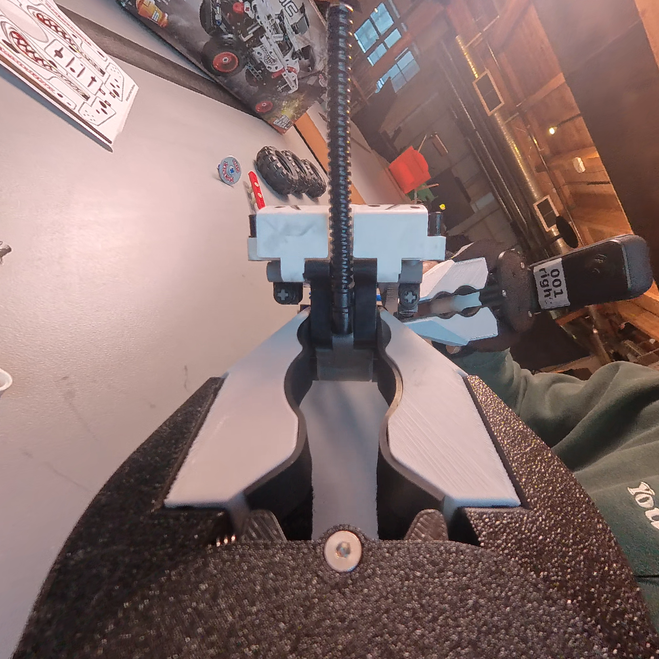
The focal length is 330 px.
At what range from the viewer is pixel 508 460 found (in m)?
0.068

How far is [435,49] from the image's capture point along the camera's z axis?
4.650 meters

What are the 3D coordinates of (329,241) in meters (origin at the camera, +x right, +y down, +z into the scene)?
(0.000, -0.028, 0.106)

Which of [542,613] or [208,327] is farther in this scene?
[208,327]

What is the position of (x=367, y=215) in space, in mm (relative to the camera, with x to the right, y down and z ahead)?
(12, -36, 105)

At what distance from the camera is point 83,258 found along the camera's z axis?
0.540ft

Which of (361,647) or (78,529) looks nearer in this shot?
(361,647)

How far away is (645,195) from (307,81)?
440.2 cm

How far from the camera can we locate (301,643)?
41 millimetres

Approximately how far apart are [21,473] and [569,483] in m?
0.154

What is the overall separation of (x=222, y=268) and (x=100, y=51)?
18.2 centimetres

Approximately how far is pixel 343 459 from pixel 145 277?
0.578 feet

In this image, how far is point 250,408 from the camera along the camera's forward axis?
0.085 m

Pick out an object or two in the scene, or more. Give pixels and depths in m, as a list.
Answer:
- round sticker disc (231,170): 0.315 m
- part-built lego model (348,244): 0.100 m
- dark set box (233,38): 0.389 m
- black ribbed hose (340,147): 0.087 m
- white sticker sheet (48,51): 0.216 m
- grey worktop (140,294): 0.179 m

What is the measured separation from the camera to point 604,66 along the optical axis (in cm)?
296.4

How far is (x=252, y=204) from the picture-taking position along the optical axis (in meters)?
0.339

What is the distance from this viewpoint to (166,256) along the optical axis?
0.681ft

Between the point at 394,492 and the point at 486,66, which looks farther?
the point at 486,66
